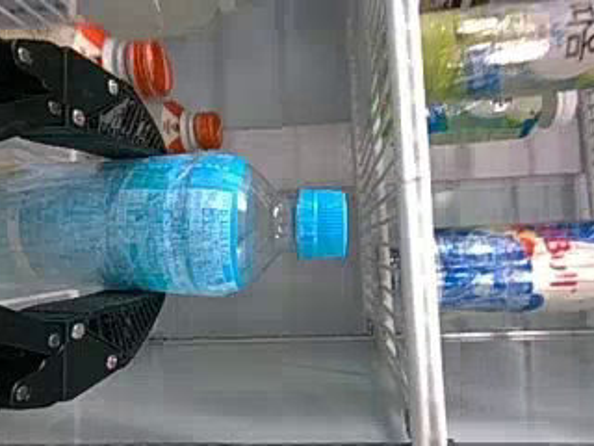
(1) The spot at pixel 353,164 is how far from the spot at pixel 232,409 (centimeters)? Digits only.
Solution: 33.6
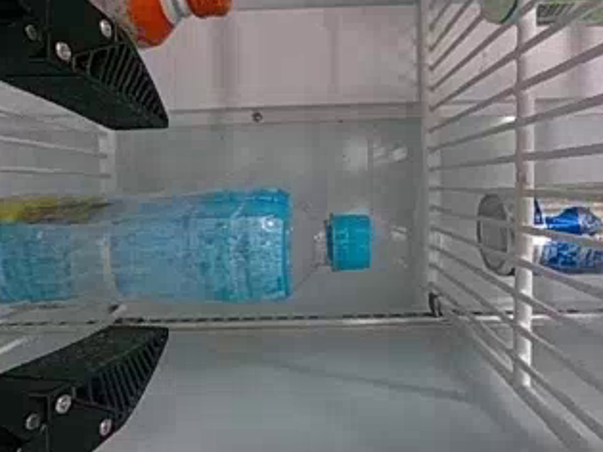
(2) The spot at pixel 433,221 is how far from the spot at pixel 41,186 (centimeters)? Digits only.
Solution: 31.5
